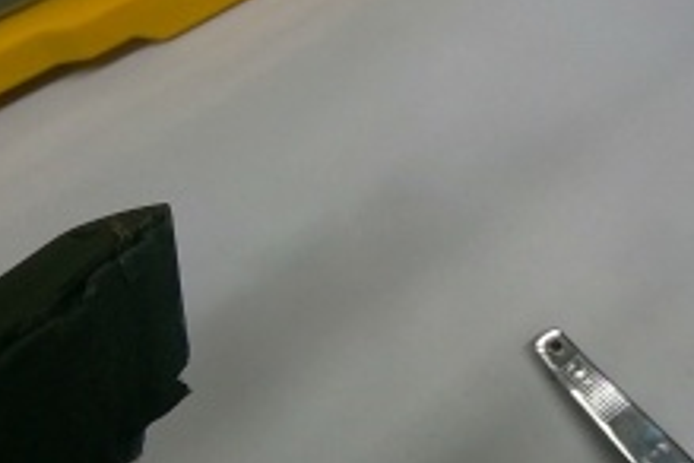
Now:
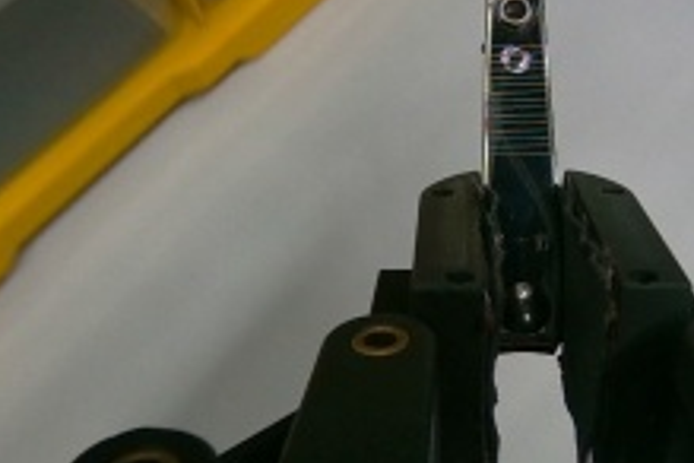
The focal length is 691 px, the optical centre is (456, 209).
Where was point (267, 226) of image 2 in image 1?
hidden
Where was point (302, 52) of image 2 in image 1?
[220, 43]
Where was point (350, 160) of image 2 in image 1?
[238, 170]
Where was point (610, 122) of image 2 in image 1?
[565, 178]
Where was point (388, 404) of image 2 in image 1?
on the gripper
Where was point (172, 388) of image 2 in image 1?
out of view
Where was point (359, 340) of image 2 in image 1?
on the gripper
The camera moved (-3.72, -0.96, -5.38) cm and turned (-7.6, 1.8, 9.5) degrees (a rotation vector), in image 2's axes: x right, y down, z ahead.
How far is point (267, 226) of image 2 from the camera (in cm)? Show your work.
Same point in image 1: hidden, so can't triangulate
Estimated depth ~ 25.3 cm
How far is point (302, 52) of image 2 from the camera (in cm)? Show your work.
Same point in image 1: (220, 43)
Lens distortion: small
Without the rotation = (220, 43) rotated by (7.6, -1.8, -9.5) degrees = (153, -14)
Parallax in x = 153 - 302 = -149 px
Pixels from centre = 153 - 456 = -303 px
Depth = (focal length * move right - pixels from centre * move ahead) / parallax = (691 * (-3.72) - (-303) * (-5.38)) / (-149) = (-2570.52 - 1630.14) / (-149) = -4200.66 / (-149) = 28.2 cm
